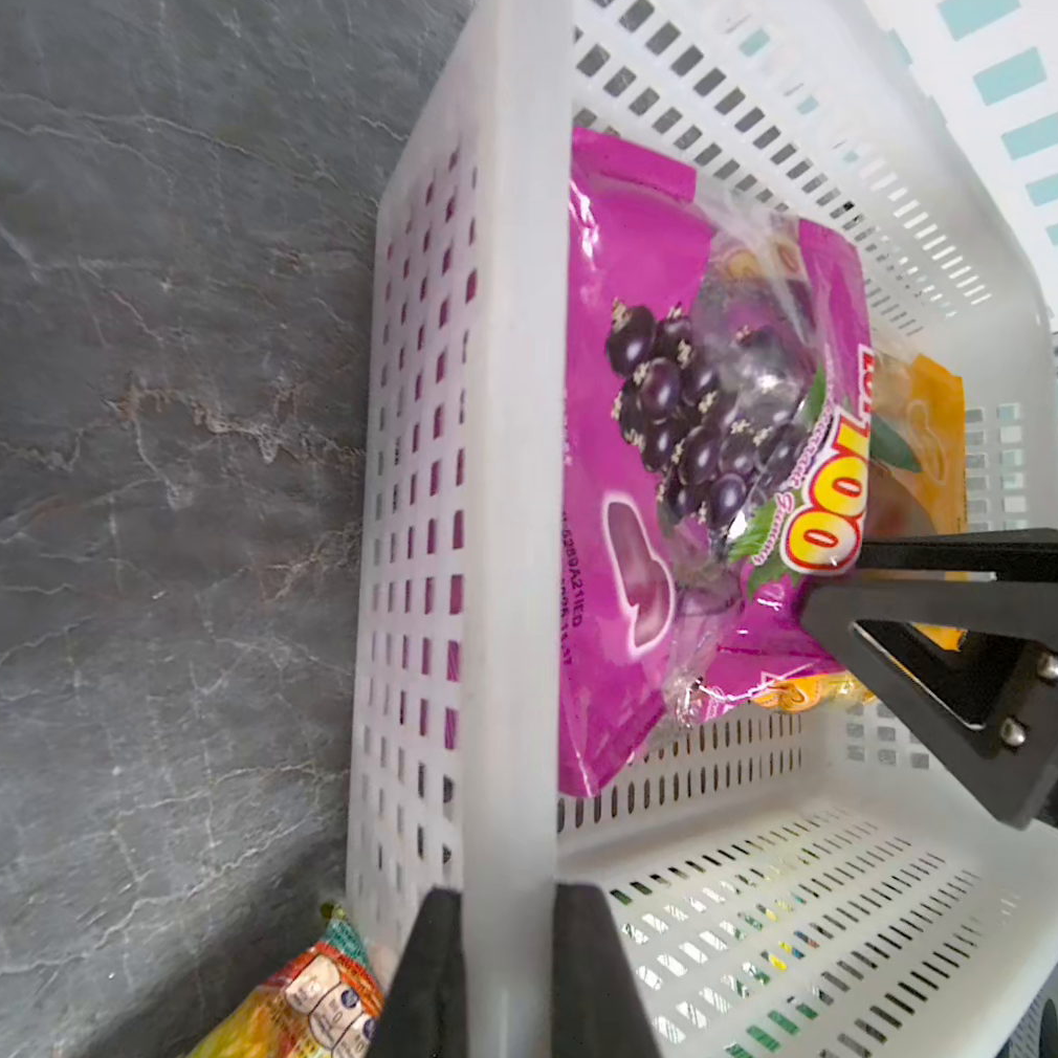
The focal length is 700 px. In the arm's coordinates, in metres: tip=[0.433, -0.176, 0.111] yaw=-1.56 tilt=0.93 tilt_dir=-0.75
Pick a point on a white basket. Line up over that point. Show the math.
White basket: pixel (818, 880)
Where the gripper would land: (225, 814)
Offset right in the image ≈ 0.204 m
Offset up in the image ≈ -0.043 m
Image right, in the arm's axes = (cos(yaw), sin(yaw)) = (cos(-1.56), sin(-1.56)) = (0.011, -1.000)
Image up, in the arm's axes = (-sin(yaw), cos(yaw)) = (1.000, 0.011)
Move = offset right × image right + offset up × image up = 0.204 × (0.011, -1.000) + (-0.043) × (1.000, 0.011) = (-0.041, -0.204) m
Target = tip + move = (0.433, -0.176) + (-0.041, -0.204) = (0.392, -0.380) m
Length of the move = √((-0.041)² + (-0.204)²) = 0.208 m
Lined up before moving (within 0.02 m)? 0.208 ≥ 0.02, so no
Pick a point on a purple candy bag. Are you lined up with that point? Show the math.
Purple candy bag: pixel (720, 326)
Where the gripper would land: (225, 814)
Offset right in the image ≈ 0.078 m
Offset up in the image ≈ 0.108 m
Image right, in the arm's axes = (cos(yaw), sin(yaw)) = (cos(-1.56), sin(-1.56)) = (0.011, -1.000)
Image up, in the arm's axes = (-sin(yaw), cos(yaw)) = (1.000, 0.011)
Move = offset right × image right + offset up × image up = 0.078 × (0.011, -1.000) + 0.108 × (1.000, 0.011) = (0.109, -0.077) m
Target = tip + move = (0.433, -0.176) + (0.109, -0.077) = (0.542, -0.253) m
Length of the move = √(0.109² + (-0.077)²) = 0.133 m
Lined up (within 0.02 m)? 0.133 ≥ 0.02, so no
